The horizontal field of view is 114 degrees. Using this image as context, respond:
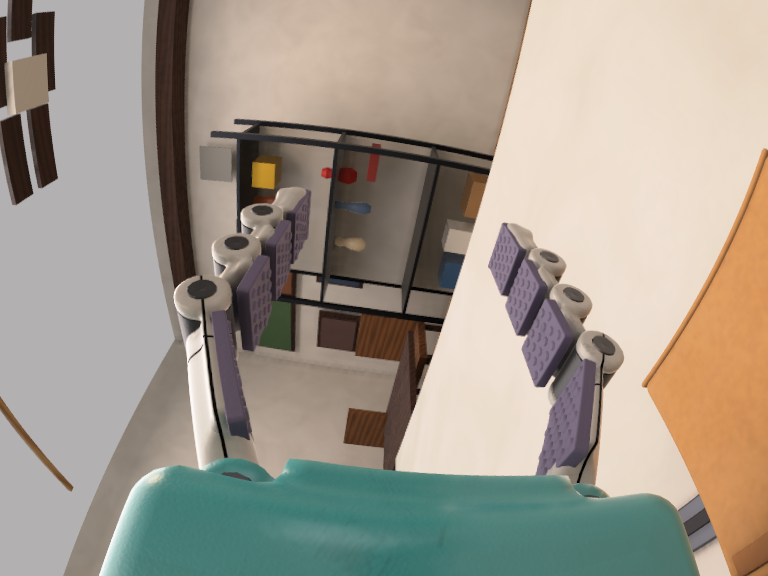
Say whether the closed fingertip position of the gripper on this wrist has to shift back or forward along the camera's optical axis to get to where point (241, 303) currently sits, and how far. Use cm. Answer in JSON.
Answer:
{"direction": "back", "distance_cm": 5.4}

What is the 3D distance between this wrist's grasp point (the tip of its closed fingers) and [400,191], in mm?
2682

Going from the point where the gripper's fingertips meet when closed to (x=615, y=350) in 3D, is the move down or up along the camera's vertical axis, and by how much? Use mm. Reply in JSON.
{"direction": "down", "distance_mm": 34}

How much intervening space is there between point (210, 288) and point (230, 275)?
10mm

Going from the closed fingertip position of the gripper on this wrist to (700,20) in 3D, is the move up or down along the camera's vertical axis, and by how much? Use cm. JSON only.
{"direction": "up", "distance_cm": 26.3}

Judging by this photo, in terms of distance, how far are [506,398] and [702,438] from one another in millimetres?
559

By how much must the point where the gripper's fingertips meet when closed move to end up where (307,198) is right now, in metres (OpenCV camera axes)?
(-0.038, -0.018, -0.001)

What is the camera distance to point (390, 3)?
2340mm

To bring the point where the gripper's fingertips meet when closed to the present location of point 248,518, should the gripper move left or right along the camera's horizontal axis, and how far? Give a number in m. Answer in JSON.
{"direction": "left", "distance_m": 0.023}

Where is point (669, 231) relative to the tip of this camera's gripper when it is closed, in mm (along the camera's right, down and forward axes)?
(286, -41, 171)

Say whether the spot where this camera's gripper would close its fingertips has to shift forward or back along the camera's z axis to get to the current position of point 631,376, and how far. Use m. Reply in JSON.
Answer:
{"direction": "forward", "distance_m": 0.205}

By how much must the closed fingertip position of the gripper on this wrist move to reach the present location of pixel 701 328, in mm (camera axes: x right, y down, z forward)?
(163, 39, 10)

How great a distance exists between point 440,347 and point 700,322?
1132 millimetres

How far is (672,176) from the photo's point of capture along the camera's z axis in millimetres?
315

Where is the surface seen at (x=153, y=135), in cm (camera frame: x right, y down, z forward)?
(-210.9, -139.6, 291.4)

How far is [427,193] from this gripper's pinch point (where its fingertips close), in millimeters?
2405

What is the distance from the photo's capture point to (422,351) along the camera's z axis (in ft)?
9.352

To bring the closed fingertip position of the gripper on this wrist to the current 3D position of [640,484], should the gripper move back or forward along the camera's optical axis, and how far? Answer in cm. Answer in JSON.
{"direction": "forward", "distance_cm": 14.5}

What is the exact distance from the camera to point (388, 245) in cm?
300.0

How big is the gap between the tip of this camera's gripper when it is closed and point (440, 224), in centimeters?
280.5
